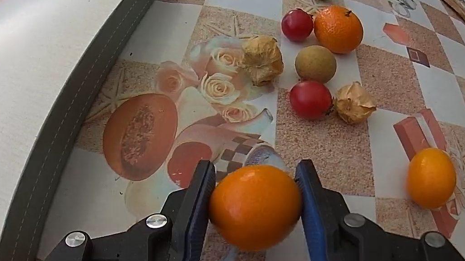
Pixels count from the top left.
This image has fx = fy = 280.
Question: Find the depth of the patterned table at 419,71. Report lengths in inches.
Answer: 8.6 inches.

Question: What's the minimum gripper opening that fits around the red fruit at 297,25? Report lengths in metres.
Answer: 0.025 metres.

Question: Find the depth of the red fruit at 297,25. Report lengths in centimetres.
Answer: 19.1 centimetres.

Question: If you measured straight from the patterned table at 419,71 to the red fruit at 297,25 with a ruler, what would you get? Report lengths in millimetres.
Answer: 125 millimetres.

